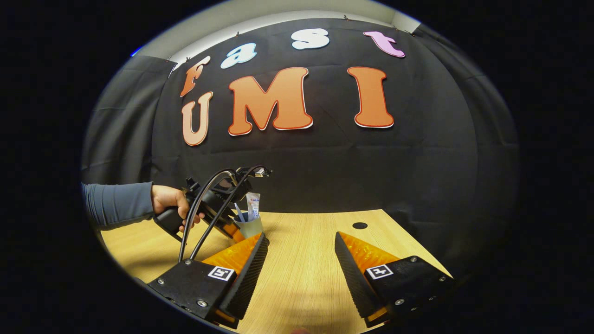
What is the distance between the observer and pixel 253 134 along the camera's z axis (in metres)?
0.55

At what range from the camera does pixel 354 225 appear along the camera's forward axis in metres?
0.43

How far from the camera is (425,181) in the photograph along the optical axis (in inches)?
17.26

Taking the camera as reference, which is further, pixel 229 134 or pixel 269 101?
pixel 229 134

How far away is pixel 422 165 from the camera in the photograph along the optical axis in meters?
0.43

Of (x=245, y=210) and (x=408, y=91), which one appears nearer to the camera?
(x=408, y=91)

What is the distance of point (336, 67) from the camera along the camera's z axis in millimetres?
421

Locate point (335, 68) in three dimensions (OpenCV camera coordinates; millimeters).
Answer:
(138, -439, 423)

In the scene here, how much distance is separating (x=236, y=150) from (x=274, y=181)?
217 millimetres

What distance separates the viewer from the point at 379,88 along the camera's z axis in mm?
403

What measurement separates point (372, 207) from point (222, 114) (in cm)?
77.9

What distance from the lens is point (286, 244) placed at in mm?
350

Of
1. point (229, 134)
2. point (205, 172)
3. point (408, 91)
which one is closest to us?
point (408, 91)

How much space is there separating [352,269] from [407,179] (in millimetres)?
540

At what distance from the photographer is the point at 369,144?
467mm

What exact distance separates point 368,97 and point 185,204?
24.25 inches

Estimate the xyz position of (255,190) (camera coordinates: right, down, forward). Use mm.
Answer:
(-182, 93, 602)

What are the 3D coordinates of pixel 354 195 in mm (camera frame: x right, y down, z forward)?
(209, 103, 528)

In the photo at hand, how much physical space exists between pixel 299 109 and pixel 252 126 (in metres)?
0.20

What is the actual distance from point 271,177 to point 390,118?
515 mm

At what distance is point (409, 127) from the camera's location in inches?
16.27

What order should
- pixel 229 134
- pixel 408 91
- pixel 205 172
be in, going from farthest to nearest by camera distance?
pixel 205 172 → pixel 229 134 → pixel 408 91

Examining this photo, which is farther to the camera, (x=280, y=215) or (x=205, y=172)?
(x=205, y=172)
